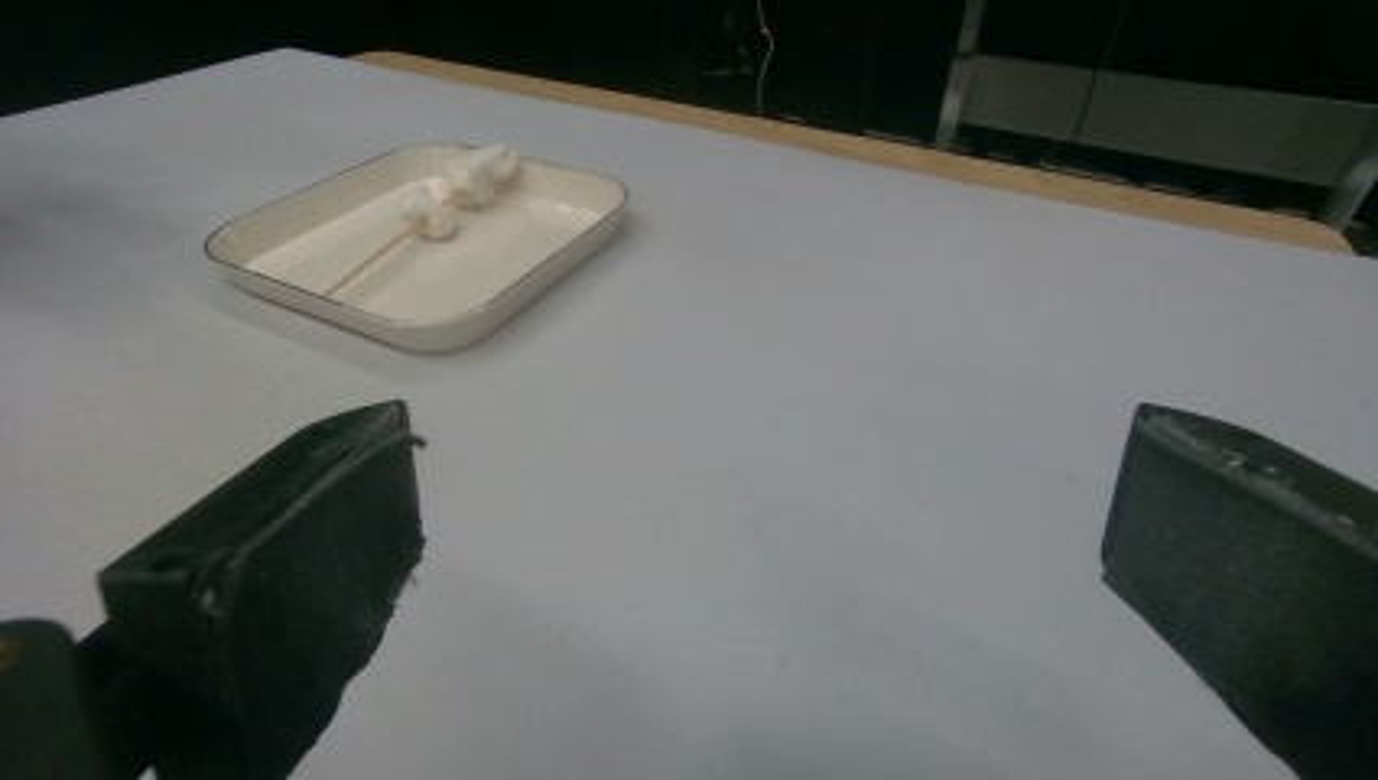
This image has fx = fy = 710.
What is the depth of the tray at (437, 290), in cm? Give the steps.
True size ≈ 17.0 cm
Opposite edges: (206, 248), (596, 248)
Size in the image = 596 − 206 = 390 px
Distance = focal length × true size ÷ size in the image = 710 × 17.0 ÷ 390 = 30.9 cm
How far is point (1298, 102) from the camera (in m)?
1.336
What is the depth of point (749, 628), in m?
0.182
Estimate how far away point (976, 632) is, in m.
0.181
